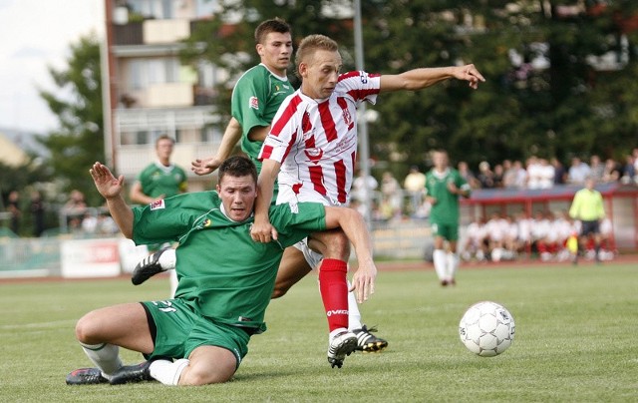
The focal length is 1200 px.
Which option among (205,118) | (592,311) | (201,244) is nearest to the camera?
(201,244)

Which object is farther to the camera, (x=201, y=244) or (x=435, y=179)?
(x=435, y=179)

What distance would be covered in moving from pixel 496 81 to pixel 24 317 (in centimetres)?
3016

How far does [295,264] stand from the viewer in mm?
8828

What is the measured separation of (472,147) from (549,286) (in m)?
25.3

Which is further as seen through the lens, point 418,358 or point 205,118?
point 205,118

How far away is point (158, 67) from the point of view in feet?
195

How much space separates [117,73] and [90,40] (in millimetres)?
17195

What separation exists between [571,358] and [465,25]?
38.3 metres

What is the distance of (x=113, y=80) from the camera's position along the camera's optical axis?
58.7m

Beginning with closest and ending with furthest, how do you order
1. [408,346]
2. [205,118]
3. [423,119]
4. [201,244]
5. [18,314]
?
1. [201,244]
2. [408,346]
3. [18,314]
4. [423,119]
5. [205,118]

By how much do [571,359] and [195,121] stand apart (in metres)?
51.2

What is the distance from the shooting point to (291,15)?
4409cm

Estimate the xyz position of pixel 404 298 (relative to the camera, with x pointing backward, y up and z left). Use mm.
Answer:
(-16734, -1350, -1184)

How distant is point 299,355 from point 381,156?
3492cm

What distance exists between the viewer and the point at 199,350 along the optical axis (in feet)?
23.8

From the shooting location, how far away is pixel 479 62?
42.4m

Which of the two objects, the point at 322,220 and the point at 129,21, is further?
the point at 129,21

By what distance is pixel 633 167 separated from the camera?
109ft

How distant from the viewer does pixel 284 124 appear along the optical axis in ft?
27.4

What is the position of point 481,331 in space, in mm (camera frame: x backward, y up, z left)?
(-8109, -876, -1097)

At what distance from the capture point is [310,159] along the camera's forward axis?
868cm

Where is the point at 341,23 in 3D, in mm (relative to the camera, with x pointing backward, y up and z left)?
(-45250, 6684, -843)
